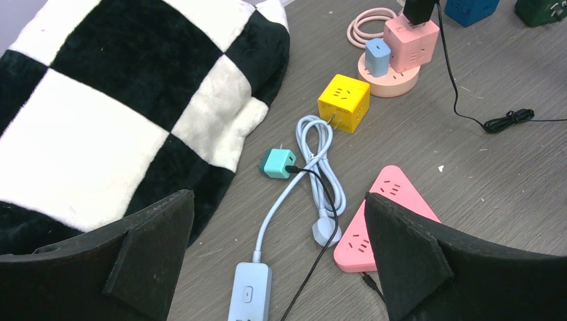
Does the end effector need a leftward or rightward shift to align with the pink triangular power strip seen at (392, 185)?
right
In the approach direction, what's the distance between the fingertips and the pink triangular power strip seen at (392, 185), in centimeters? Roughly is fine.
13
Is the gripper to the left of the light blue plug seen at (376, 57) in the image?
Yes
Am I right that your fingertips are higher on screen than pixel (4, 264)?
Yes
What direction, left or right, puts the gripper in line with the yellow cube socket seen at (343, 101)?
right
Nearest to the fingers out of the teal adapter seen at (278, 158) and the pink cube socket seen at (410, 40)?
teal adapter
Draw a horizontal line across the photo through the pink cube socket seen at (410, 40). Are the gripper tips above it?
No
